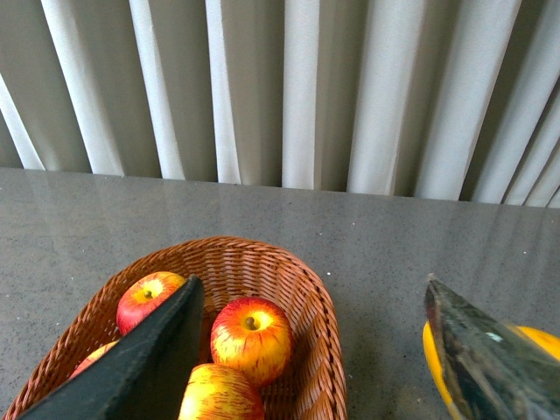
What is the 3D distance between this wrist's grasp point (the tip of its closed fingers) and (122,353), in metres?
0.05

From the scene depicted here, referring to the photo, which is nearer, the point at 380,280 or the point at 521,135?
the point at 380,280

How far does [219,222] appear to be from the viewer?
0.58m

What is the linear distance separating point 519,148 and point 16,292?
79.2 cm

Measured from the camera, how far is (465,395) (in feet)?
0.25

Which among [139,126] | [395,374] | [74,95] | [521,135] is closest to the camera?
[395,374]

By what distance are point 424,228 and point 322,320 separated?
34.2cm

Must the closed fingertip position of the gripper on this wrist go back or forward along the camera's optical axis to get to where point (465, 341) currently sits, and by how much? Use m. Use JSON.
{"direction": "back", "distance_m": 0.025}

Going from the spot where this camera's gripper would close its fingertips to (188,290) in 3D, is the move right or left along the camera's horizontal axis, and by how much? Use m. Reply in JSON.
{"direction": "left", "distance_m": 0.033}

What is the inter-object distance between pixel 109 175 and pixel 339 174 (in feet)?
1.57

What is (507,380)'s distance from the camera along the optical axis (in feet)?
0.22

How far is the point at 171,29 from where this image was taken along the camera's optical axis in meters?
0.55

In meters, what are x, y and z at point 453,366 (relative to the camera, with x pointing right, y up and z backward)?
(0.041, -0.035, -0.081)

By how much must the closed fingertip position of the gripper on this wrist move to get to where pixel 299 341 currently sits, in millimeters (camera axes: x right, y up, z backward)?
(11, -102, -237)

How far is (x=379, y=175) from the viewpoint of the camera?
65.7 centimetres

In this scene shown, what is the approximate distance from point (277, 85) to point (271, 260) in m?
0.35

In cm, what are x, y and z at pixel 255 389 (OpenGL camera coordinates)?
(-1.7, -12.3, -24.3)

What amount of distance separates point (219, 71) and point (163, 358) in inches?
21.49

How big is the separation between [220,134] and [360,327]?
0.41m

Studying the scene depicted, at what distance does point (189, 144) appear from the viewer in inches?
26.43

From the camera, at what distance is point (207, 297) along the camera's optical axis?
16.28 inches

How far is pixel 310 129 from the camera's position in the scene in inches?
23.75

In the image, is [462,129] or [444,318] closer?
[444,318]

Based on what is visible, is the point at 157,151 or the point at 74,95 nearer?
the point at 74,95

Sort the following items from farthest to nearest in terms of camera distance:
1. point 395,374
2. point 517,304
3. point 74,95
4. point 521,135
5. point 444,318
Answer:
1. point 74,95
2. point 521,135
3. point 517,304
4. point 395,374
5. point 444,318

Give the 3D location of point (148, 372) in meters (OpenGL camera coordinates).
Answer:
(-0.027, -0.032, -0.071)

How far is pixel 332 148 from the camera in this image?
2.139 feet
